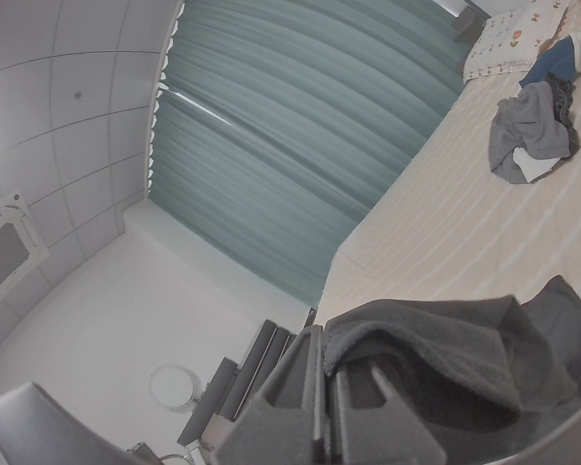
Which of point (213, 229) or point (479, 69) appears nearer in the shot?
point (479, 69)

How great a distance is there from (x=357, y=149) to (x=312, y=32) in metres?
0.98

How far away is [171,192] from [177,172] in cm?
35.4

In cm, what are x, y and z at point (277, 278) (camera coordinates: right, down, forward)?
(-16.9, 59.6, 274.5)

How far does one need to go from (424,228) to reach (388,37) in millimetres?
1402

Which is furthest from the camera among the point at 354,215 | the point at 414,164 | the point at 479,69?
the point at 354,215

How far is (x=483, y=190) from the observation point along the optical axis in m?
0.44

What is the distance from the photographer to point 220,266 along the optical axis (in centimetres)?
275.9

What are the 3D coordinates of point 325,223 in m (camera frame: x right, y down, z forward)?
(0.336, -0.087, 2.035)

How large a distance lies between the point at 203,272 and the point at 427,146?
8.821 feet

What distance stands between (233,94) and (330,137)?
3.145 feet

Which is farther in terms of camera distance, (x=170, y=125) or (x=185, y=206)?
(x=185, y=206)

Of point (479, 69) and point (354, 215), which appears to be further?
point (354, 215)

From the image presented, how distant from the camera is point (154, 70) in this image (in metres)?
1.68

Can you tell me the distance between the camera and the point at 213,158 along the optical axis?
6.902 ft

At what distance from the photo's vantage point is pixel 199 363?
2.18m

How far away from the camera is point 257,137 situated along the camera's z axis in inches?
70.97

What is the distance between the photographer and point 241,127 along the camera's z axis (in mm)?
1806

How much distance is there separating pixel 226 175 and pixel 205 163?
29.0 centimetres

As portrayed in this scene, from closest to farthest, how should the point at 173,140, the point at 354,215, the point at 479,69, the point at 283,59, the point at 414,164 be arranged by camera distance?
the point at 479,69
the point at 414,164
the point at 283,59
the point at 354,215
the point at 173,140

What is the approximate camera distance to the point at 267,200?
214.1 centimetres

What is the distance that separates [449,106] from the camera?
3.612ft

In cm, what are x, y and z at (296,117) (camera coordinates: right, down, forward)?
(2.8, -93.5, 158.8)
